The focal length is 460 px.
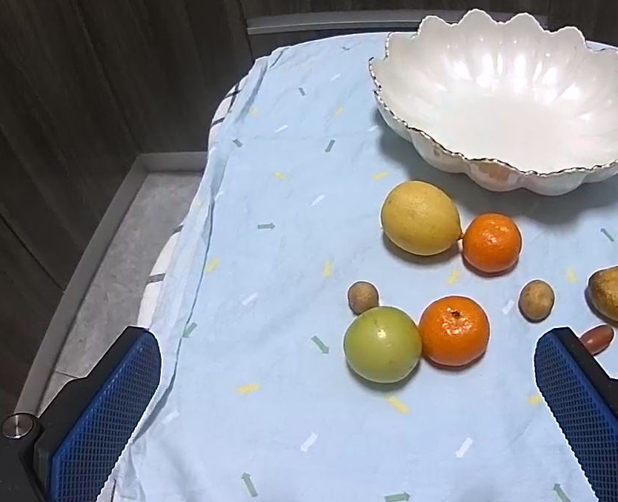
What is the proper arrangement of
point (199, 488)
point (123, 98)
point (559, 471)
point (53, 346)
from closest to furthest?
point (559, 471) → point (199, 488) → point (53, 346) → point (123, 98)

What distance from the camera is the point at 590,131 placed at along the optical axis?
394 millimetres

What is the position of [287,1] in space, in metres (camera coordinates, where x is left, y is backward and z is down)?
(0.048, -0.755, -0.462)

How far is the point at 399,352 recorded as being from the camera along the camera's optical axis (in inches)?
10.36

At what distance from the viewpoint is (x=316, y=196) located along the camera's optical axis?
0.402 meters

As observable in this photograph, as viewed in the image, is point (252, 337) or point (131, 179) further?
point (131, 179)

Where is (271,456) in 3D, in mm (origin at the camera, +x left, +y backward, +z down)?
(26, -270, 132)

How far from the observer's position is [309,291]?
34.2 centimetres

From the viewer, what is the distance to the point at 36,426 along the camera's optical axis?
70 millimetres

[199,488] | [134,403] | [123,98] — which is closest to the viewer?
[134,403]

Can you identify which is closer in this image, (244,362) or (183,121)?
(244,362)

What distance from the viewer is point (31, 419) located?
0.072 meters

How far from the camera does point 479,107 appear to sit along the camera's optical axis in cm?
44.8

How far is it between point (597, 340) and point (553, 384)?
0.728ft

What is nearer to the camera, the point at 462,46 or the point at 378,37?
the point at 462,46

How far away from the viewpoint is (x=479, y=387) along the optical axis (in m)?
0.275

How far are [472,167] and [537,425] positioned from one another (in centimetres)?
19.7

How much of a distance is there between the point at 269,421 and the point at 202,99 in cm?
85.2

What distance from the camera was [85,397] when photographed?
0.080 m

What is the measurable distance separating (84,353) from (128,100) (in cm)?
59.9

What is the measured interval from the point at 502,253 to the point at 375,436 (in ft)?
0.517

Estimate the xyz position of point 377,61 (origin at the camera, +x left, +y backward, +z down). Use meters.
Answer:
(-0.066, -0.418, -0.186)

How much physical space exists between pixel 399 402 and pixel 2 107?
2.636ft
